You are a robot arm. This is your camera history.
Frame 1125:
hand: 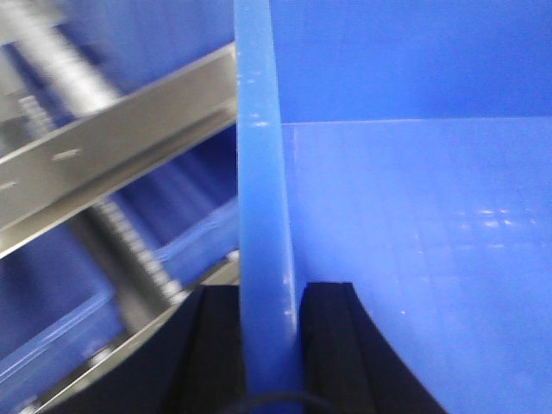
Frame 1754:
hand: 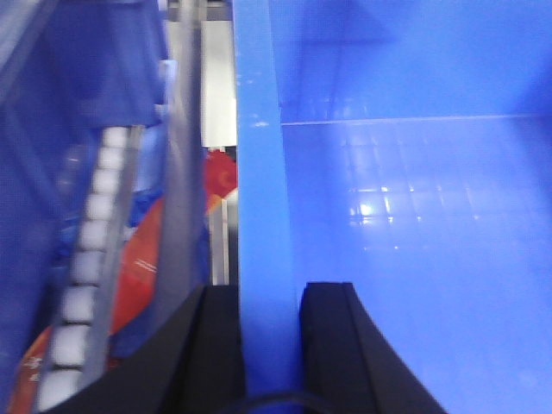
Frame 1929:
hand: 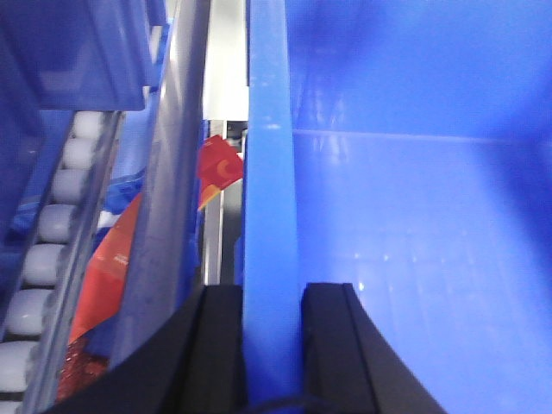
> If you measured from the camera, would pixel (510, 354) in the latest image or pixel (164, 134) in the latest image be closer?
Pixel (510, 354) in the latest image.
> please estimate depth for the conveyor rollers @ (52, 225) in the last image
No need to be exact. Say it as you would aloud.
Thirty-three centimetres.
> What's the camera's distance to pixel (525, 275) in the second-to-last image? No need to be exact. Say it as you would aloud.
Twenty-nine centimetres.
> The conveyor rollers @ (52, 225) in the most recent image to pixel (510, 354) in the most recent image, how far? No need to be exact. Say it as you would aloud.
Thirty-three centimetres.
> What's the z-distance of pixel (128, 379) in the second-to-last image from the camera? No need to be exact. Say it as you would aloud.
Seven centimetres.
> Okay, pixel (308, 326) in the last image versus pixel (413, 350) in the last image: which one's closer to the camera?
Pixel (308, 326) in the last image.
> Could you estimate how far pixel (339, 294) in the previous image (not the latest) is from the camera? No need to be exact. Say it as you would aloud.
Ten centimetres.
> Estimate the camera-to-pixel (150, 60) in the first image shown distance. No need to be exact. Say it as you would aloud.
Forty-five centimetres.
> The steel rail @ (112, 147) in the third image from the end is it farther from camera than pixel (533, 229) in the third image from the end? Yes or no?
Yes.
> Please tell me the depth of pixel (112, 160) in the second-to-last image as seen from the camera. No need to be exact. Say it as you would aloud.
Fifty-two centimetres.
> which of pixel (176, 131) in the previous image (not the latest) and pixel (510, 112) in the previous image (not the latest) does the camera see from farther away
Pixel (176, 131) in the previous image (not the latest).
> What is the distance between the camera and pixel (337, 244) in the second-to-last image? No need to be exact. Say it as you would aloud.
Twenty-nine centimetres.
